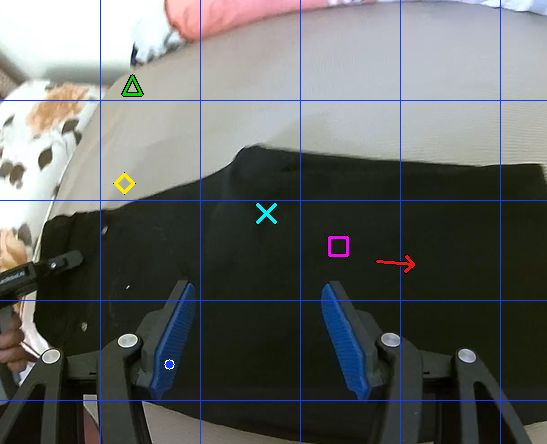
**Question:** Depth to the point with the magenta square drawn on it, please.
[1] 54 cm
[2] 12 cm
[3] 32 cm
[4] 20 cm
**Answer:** 4

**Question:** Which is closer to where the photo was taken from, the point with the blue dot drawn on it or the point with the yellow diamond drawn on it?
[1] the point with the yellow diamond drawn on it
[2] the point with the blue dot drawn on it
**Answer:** 2

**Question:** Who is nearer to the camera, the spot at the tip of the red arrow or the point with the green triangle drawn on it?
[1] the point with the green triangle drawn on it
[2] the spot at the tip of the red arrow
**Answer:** 2

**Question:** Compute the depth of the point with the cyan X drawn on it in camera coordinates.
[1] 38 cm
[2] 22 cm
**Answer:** 2

